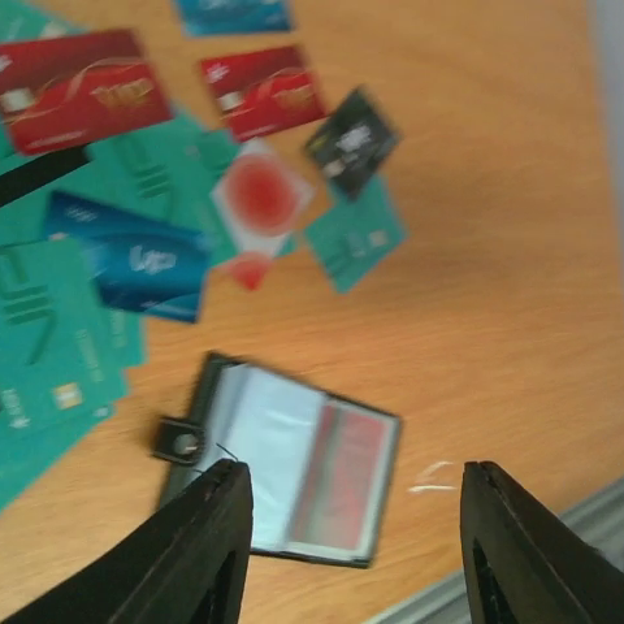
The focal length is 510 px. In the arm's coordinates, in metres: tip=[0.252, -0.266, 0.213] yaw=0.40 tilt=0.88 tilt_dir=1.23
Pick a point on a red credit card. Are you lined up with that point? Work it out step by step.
Red credit card: at (66, 91)
Spot straight below the gripper: (98, 420)
Error right in the picture: about -0.029 m
Error up in the picture: about 0.167 m
Picture right, in the arm's axes = (cos(yaw), sin(yaw)) = (cos(0.40), sin(0.40)) = (0.921, 0.389)
Picture up, in the arm's axes = (-sin(yaw), cos(yaw)) = (-0.389, 0.921)
Move = error right * picture right + error up * picture up = -0.029 * (0.921, 0.389) + 0.167 * (-0.389, 0.921) = (-0.092, 0.143) m
New position = tip + move = (0.252, -0.266) + (-0.092, 0.143) = (0.160, -0.123) m
Length of the move = sqrt((-0.092)^2 + 0.143^2) = 0.170 m
Lined up (within 0.02 m)? 0.170 >= 0.02, so no
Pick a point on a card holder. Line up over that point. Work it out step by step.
Card holder: at (319, 449)
Spot straight below the gripper: (98, 420)
Error right in the picture: about 0.129 m
Error up in the picture: about -0.020 m
Picture right, in the arm's axes = (cos(yaw), sin(yaw)) = (cos(0.40), sin(0.40)) = (0.921, 0.389)
Picture up, in the arm's axes = (-sin(yaw), cos(yaw)) = (-0.389, 0.921)
Move = error right * picture right + error up * picture up = 0.129 * (0.921, 0.389) + (-0.020) * (-0.389, 0.921) = (0.127, 0.032) m
New position = tip + move = (0.252, -0.266) + (0.127, 0.032) = (0.379, -0.234) m
Length of the move = sqrt(0.127^2 + 0.032^2) = 0.131 m
Lined up before the move (within 0.02 m)? 0.131 >= 0.02, so no
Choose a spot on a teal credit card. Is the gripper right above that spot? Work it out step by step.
Teal credit card: at (24, 295)
Spot straight below the gripper: (98, 420)
Error right in the picture: about -0.038 m
Error up in the picture: about 0.059 m
Picture right, in the arm's axes = (cos(yaw), sin(yaw)) = (cos(0.40), sin(0.40)) = (0.921, 0.389)
Picture up, in the arm's axes = (-sin(yaw), cos(yaw)) = (-0.389, 0.921)
Move = error right * picture right + error up * picture up = -0.038 * (0.921, 0.389) + 0.059 * (-0.389, 0.921) = (-0.058, 0.040) m
New position = tip + move = (0.252, -0.266) + (-0.058, 0.040) = (0.194, -0.226) m
Length of the move = sqrt((-0.058)^2 + 0.040^2) = 0.070 m
Lined up (within 0.02 m)? 0.070 >= 0.02, so no
